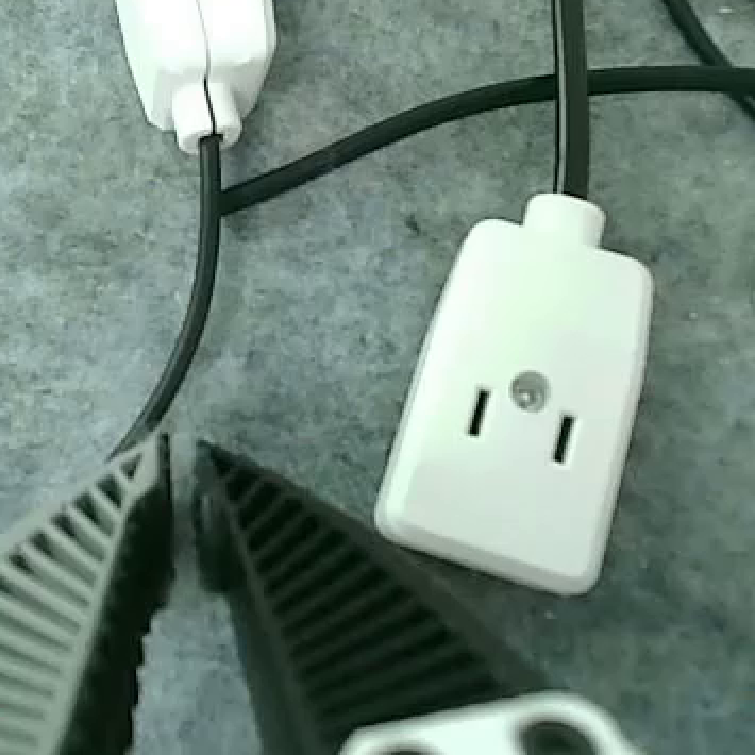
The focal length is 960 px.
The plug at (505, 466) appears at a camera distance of 13.2 centimeters.
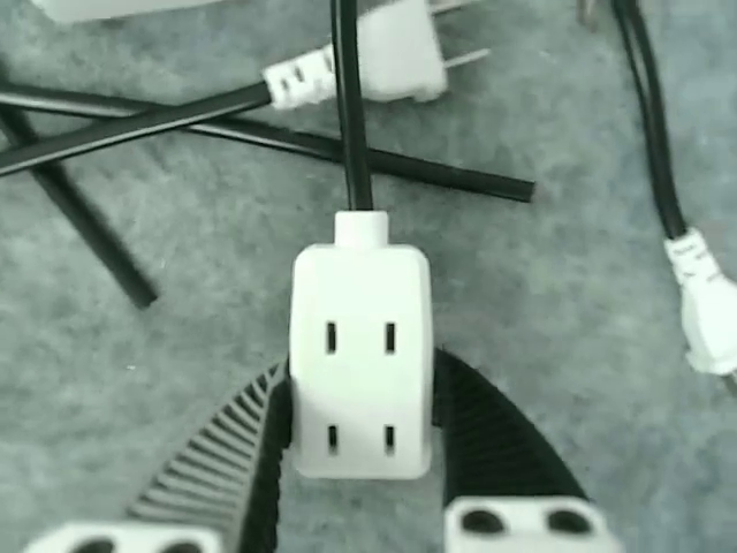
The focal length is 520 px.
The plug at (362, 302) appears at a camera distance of 10.7 centimeters.
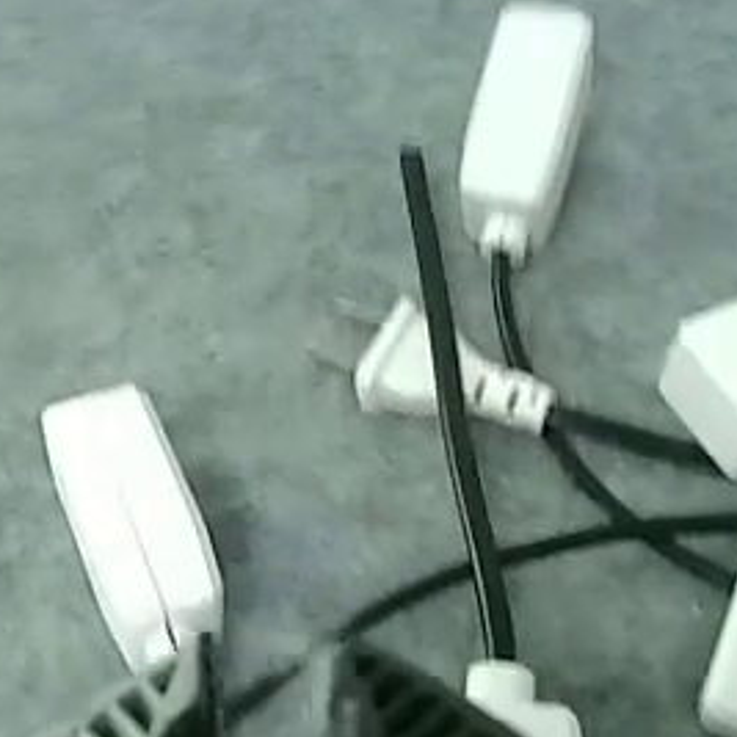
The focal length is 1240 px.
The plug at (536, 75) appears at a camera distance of 27.9 centimeters.
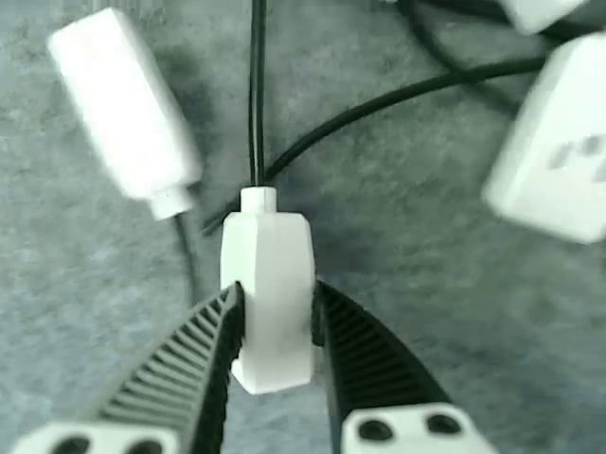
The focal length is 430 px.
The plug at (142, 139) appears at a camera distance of 11.2 centimeters.
